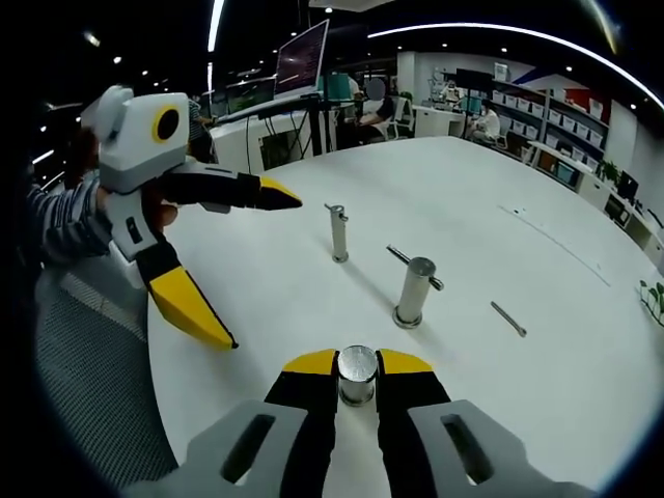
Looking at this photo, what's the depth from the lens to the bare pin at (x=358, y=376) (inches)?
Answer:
about 3.6 inches
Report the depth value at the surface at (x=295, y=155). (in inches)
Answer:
about 84.6 inches
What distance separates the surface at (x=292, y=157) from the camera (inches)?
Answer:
about 87.8 inches
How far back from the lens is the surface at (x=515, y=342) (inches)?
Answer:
about 5.8 inches
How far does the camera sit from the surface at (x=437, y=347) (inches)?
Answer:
about 6.2 inches
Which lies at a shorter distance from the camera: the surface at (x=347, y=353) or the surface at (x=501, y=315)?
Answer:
the surface at (x=347, y=353)
